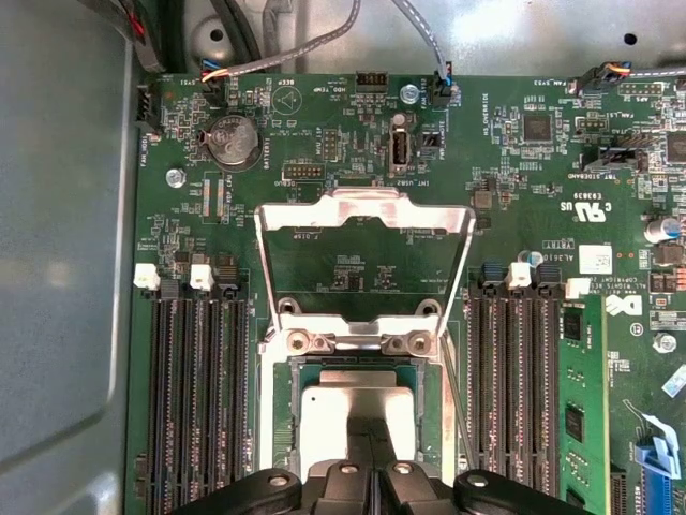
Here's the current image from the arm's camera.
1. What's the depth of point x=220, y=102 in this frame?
6.7 inches
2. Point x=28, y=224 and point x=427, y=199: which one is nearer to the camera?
Point x=28, y=224
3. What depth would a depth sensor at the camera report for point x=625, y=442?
6.5 inches
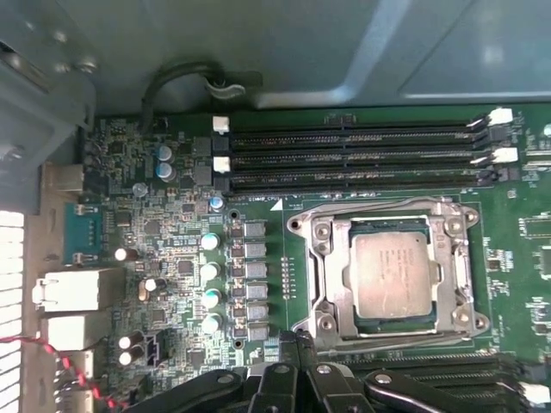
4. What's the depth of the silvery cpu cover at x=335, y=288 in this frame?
6.8 inches
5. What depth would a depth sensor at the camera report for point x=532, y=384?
6.3 inches
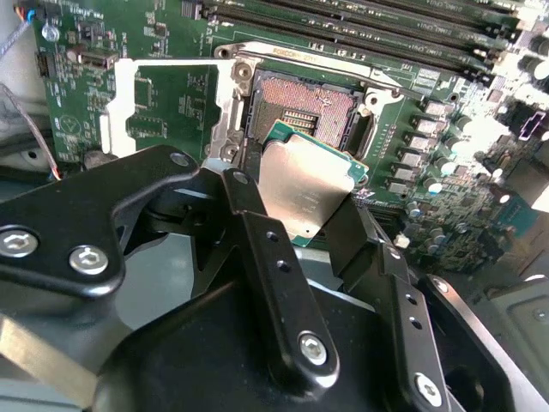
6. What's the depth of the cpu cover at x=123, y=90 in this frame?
5.4 inches
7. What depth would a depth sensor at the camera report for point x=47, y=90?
7.4 inches
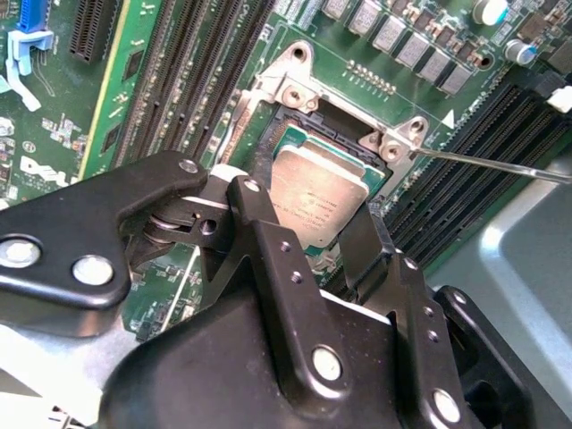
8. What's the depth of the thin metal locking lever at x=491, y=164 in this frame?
4.4 inches
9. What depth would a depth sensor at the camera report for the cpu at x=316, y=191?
5.7 inches
